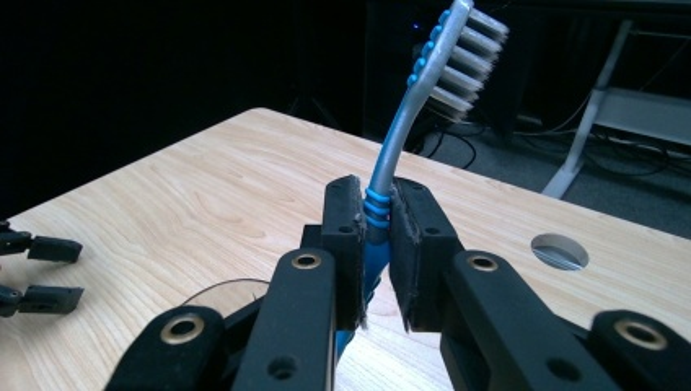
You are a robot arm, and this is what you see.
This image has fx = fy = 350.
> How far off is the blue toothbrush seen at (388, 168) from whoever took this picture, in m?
Depth: 0.098 m.
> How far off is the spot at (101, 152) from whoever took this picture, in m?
Depth: 0.891 m.
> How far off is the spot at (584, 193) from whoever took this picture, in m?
Depth: 1.476 m.
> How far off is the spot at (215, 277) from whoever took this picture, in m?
Depth: 0.341 m.
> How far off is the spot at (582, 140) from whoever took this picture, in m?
Depth: 1.415 m.
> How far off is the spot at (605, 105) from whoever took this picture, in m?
Depth: 1.345 m.
